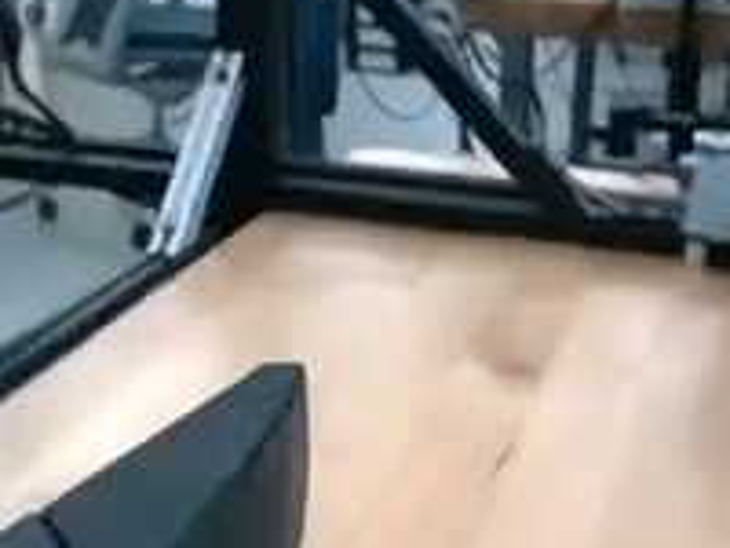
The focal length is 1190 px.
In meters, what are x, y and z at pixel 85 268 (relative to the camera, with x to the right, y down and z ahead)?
(-0.161, -0.004, 0.710)

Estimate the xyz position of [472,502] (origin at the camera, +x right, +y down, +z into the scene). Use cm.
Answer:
(4.4, 8.9, 47.0)

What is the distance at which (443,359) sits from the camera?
59.6cm

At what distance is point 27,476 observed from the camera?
0.490m

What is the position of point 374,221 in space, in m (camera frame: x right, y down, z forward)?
(0.008, -0.037, 0.805)

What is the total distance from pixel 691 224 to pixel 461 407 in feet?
0.837

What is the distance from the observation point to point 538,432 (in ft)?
1.724

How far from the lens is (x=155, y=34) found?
10.296 ft

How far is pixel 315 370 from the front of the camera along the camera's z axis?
0.582 metres

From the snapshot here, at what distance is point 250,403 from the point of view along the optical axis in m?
0.097

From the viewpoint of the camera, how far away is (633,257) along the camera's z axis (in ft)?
2.424

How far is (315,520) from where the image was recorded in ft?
1.508

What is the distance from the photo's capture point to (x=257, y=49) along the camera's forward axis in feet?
2.588

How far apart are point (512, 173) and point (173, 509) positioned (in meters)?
0.698
